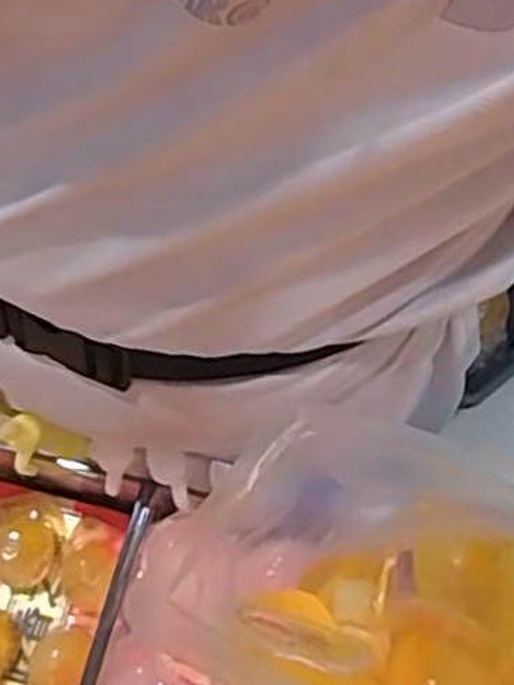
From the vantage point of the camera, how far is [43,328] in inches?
14.28

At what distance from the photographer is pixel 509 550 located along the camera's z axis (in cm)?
35.3

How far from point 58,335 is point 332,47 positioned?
0.636ft

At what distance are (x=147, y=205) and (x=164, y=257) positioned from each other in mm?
25

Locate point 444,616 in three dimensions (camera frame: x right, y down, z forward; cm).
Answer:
(7.9, 11.2, 37.5)

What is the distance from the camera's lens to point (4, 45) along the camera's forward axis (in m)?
0.233

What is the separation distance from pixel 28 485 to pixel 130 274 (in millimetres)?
369

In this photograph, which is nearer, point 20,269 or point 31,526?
point 20,269

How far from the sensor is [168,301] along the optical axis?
31.0 centimetres

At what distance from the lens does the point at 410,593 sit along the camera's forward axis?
382 millimetres

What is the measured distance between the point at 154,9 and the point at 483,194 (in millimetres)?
125

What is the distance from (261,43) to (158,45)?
0.097 feet

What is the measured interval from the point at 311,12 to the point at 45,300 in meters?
0.170

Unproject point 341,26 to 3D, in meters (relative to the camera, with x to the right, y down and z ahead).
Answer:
(0.022, -0.082, 0.207)

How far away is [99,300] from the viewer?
311mm

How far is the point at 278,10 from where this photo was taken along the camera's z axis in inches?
8.18

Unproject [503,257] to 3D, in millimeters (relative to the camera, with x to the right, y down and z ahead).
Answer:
(106, -38, 359)

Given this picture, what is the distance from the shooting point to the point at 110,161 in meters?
0.260

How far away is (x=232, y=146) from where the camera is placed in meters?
0.245
